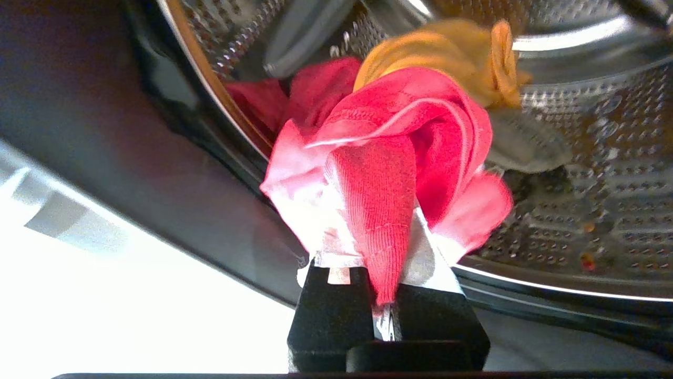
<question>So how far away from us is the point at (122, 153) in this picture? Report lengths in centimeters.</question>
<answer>19.5 cm</answer>
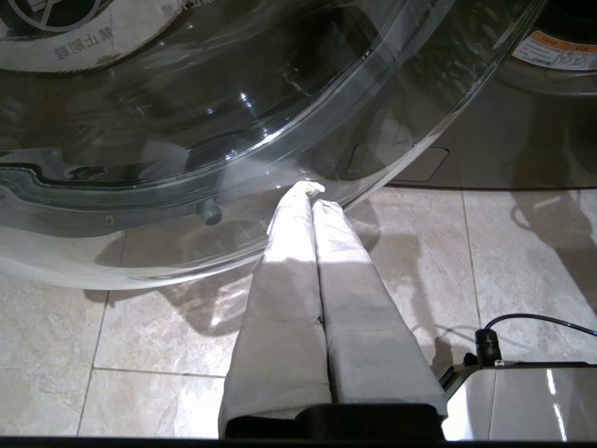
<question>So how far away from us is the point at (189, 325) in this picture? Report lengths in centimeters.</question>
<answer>69.3 cm</answer>
